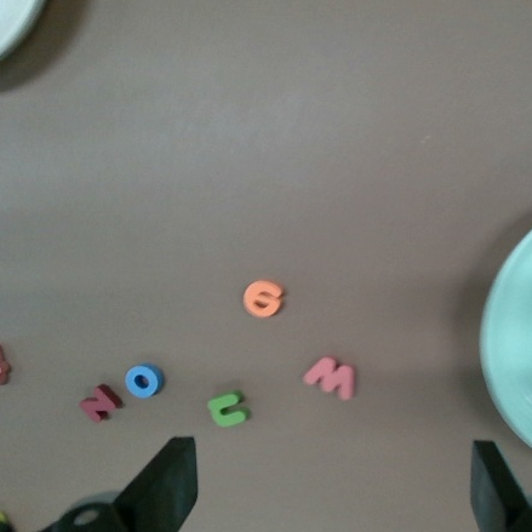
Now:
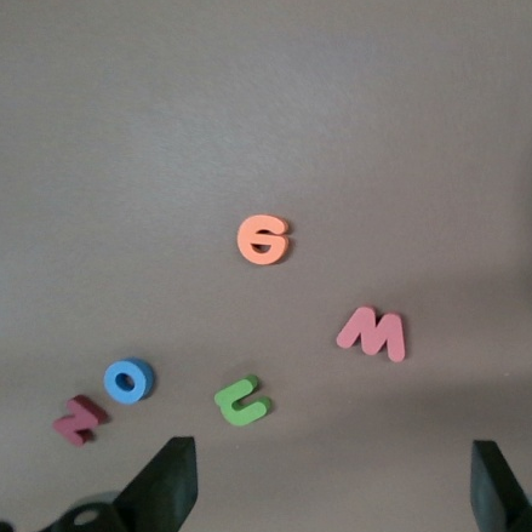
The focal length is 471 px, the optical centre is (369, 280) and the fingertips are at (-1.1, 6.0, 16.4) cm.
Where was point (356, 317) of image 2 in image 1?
[321, 364]
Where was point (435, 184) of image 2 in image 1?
[391, 281]
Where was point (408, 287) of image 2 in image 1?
[362, 349]
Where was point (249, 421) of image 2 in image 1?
[230, 424]
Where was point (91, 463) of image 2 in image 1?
[105, 436]
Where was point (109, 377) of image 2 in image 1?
[130, 376]
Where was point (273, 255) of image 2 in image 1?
[268, 310]
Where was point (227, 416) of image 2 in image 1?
[215, 418]
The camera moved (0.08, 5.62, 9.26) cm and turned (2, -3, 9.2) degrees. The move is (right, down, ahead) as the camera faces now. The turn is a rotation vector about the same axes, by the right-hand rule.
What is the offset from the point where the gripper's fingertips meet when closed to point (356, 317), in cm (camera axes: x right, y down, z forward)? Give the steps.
Same point in image 1: (321, 364)
Lens distortion: small
With the camera's turn undone = (321, 364) rotated by (-2, 3, -9.2) degrees = (361, 385)
Parallax in y = 385 - 317 = 68 px
Pixels from centre = 385 - 280 = 105 px
Depth = (focal length * move down - pixels from centre * move ahead) / parallax = (471 * 5.62 - 105 * 9.26) / 68 = (2647.02 - 972.3) / 68 = 1674.72 / 68 = 24.6 cm
Right of the camera = (x - centre x) * depth / focal length = (356 - 369) * 24.6 / 471 = -0.7 cm
Down from the camera = (y - centre y) * depth / focal length = (317 - 280) * 24.6 / 471 = 1.9 cm
From the fingertips = (right, down, depth) - fingertips = (-0.7, 1.9, 24.6) - (-1.1, 6.0, 16.4) = (0.4, -4.1, 8.2) cm
Is that point where the fingertips would close? no
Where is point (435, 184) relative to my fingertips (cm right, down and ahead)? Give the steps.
Same point in image 1: (391, 281)
Lens distortion: small
With the camera's turn undone = (391, 281) rotated by (-2, 3, -9.2) degrees = (417, 292)
Parallax in y = 292 - 184 = 108 px
Pixels from centre = 292 - 280 = 12 px
Depth = (focal length * move down - pixels from centre * move ahead) / parallax = (471 * 5.62 - 12 * 9.26) / 108 = (2647.02 - 111.12) / 108 = 2535.9 / 108 = 23.5 cm
Right of the camera = (x - centre x) * depth / focal length = (435 - 369) * 23.5 / 471 = 3.3 cm
Down from the camera = (y - centre y) * depth / focal length = (184 - 280) * 23.5 / 471 = -4.8 cm
From the fingertips = (right, down, depth) - fingertips = (3.3, -4.8, 23.5) - (-1.1, 6.0, 16.4) = (4.4, -10.8, 7.1) cm
Is that point where the fingertips would close? no
